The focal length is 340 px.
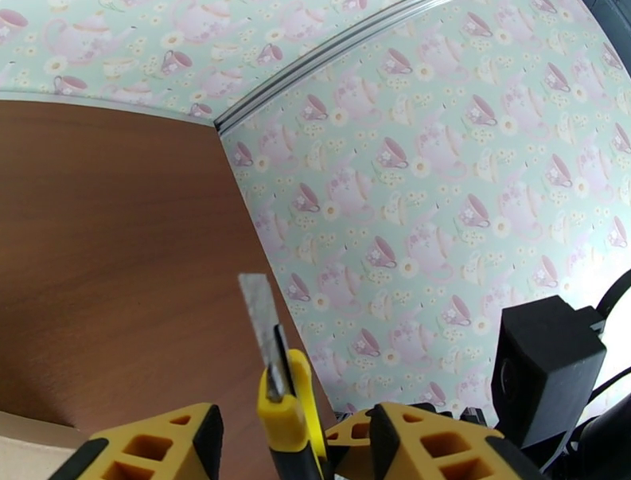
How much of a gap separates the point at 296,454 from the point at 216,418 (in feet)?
0.104

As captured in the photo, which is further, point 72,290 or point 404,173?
point 404,173

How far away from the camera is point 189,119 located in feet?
2.048

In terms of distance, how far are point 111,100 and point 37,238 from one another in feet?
0.995

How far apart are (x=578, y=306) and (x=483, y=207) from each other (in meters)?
0.292

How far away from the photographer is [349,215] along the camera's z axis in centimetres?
66.5

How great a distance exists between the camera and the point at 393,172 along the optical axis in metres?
0.622

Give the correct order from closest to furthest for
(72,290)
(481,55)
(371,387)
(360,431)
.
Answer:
(360,431) < (72,290) < (481,55) < (371,387)

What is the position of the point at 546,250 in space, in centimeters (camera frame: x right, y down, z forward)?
(43.8, 1.6, 51.5)

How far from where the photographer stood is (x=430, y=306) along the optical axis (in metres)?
0.617

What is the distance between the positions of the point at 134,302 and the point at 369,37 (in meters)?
0.641

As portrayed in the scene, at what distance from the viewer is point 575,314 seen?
94 millimetres

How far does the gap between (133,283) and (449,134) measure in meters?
0.579

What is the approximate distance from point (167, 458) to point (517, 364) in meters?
0.110

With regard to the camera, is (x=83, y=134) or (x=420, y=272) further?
(x=420, y=272)

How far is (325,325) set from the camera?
0.705m

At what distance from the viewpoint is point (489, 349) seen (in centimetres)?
57.2

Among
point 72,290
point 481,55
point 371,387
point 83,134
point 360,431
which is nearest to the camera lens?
point 360,431

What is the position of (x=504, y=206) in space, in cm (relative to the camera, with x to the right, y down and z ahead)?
(35.1, -6.3, 54.5)

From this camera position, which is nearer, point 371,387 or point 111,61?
point 111,61

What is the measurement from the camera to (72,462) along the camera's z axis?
44 millimetres

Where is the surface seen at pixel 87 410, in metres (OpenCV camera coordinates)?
(-0.236, 0.177, 0.250)

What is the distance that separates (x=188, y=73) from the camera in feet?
1.694
